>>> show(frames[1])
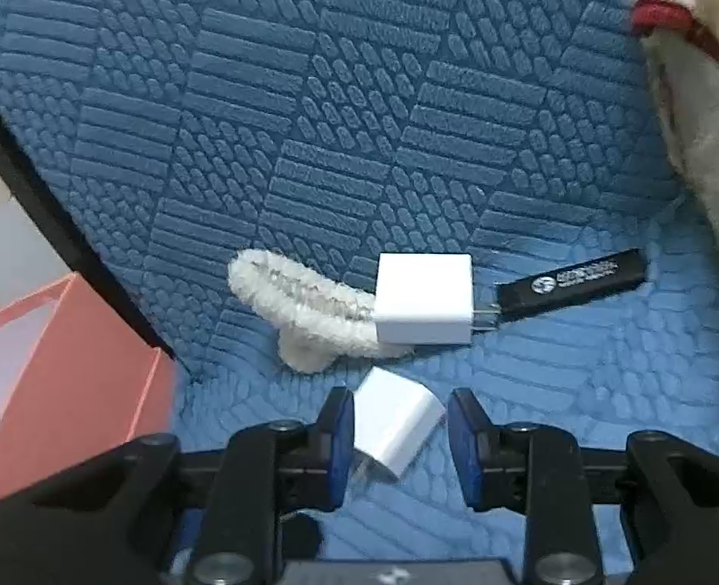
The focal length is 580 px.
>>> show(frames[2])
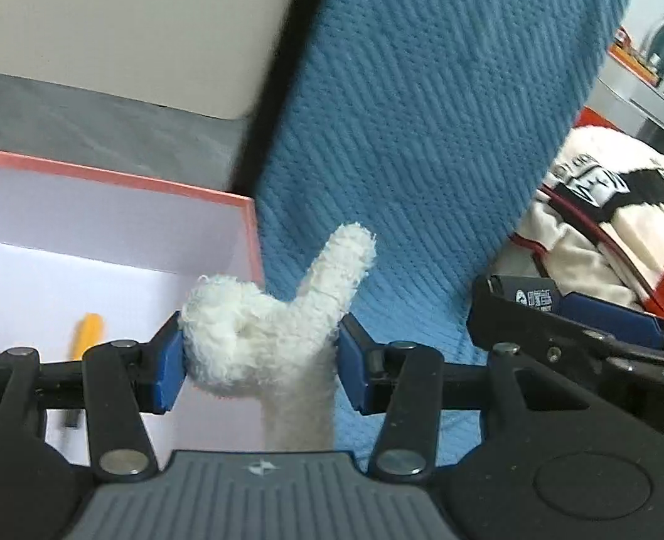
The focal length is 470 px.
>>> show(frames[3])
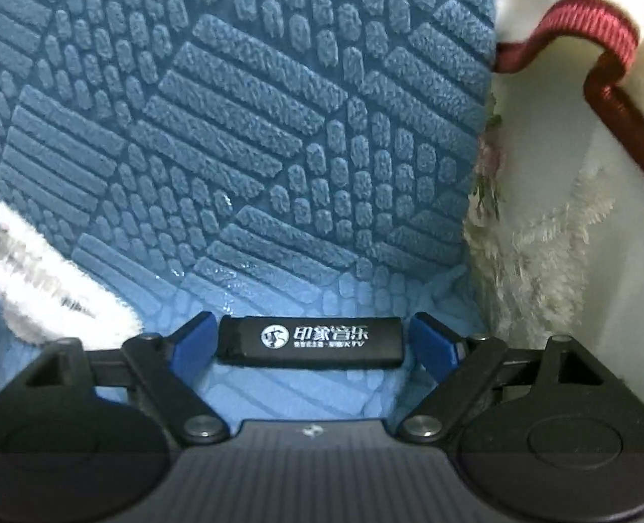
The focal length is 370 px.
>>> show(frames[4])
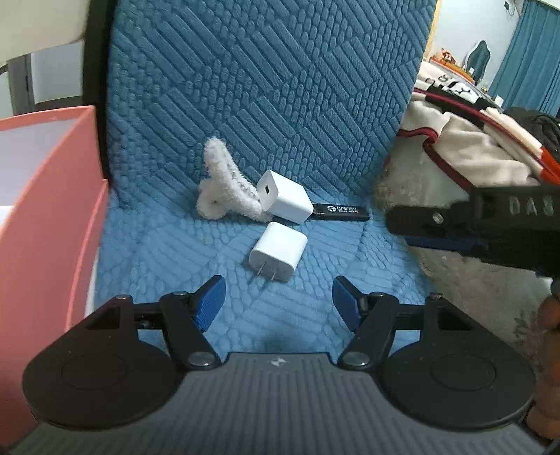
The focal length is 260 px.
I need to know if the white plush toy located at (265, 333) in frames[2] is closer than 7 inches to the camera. Yes
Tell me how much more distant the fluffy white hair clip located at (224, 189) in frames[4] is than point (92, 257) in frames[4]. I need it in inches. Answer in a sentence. The gap is 2.4 inches.
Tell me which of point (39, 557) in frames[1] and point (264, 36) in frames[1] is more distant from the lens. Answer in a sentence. My answer is point (264, 36) in frames[1].
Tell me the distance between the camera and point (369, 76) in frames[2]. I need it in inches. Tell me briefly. 15.9 inches.
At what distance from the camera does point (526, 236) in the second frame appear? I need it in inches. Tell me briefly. 23.0 inches or so.
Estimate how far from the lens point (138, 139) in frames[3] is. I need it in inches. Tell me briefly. Approximately 5.2 inches.
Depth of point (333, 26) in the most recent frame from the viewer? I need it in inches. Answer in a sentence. It's about 8.5 inches away.
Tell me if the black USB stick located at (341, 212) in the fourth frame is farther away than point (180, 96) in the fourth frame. Yes
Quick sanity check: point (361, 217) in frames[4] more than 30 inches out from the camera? No
